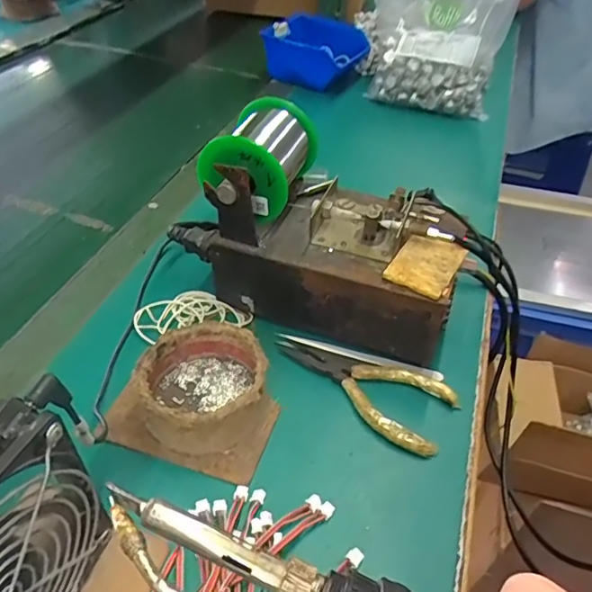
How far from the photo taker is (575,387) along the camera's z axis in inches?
36.46

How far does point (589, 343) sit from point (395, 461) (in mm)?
833

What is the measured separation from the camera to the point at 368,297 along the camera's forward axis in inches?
14.33

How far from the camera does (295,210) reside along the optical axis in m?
0.408

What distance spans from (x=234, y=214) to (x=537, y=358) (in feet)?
2.451

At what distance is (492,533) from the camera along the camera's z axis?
86.7cm

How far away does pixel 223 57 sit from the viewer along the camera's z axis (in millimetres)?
1061

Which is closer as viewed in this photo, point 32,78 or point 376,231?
point 376,231

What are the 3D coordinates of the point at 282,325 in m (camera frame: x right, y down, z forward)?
(-0.011, 0.024, 0.419)

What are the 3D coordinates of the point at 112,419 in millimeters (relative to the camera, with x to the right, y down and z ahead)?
(-125, 84, 353)

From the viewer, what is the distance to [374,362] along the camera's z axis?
0.390m

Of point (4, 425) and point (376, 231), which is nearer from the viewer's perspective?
point (4, 425)

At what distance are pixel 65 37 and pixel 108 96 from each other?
21.3cm

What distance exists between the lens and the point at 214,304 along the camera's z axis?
1.416 feet

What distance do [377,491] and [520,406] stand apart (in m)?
0.737

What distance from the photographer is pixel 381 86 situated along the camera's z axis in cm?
70.0

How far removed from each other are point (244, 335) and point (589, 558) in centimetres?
62.0

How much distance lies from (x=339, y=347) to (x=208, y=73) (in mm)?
638

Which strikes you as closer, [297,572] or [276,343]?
[297,572]

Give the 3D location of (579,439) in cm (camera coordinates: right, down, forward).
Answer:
(40.2, 20.3, 73.4)

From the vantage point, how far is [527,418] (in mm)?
955

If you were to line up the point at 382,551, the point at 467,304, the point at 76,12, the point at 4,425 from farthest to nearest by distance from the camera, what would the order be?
the point at 76,12 > the point at 467,304 > the point at 382,551 > the point at 4,425

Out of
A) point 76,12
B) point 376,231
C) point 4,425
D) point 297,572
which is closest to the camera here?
point 297,572
